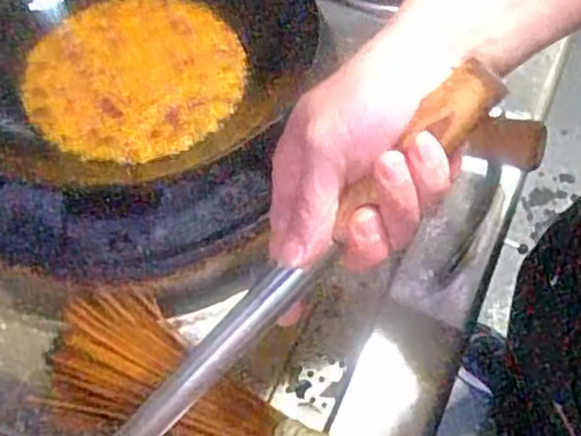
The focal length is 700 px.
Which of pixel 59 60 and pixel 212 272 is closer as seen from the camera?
pixel 212 272

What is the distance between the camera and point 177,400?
1.298 feet

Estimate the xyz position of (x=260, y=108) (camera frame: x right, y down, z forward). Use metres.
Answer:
(-0.028, -0.106, 0.677)

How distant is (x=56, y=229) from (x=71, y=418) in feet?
0.486

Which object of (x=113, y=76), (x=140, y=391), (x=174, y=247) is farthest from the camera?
(x=113, y=76)

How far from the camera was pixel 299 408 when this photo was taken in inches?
24.39

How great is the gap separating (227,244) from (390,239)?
30.7 cm

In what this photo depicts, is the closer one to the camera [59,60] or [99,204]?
[99,204]

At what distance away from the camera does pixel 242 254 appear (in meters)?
0.636

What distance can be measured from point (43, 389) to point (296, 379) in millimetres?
208

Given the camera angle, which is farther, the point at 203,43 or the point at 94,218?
the point at 203,43

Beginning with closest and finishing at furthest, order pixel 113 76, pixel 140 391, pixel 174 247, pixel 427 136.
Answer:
pixel 427 136, pixel 140 391, pixel 174 247, pixel 113 76

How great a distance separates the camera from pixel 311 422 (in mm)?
615

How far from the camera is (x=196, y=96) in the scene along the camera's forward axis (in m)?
0.679

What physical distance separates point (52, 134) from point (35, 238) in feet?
0.382

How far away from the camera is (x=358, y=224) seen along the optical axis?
1.095 ft

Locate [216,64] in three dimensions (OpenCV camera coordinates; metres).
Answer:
(-0.073, -0.153, 0.698)

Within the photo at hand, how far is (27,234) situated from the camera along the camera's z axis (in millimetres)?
589

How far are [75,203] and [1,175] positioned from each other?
0.241 feet

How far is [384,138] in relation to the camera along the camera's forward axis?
32.8cm

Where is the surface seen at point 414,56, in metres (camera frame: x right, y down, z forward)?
(0.062, -0.080, 0.343)

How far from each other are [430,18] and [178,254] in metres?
0.344

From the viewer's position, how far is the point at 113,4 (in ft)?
2.419
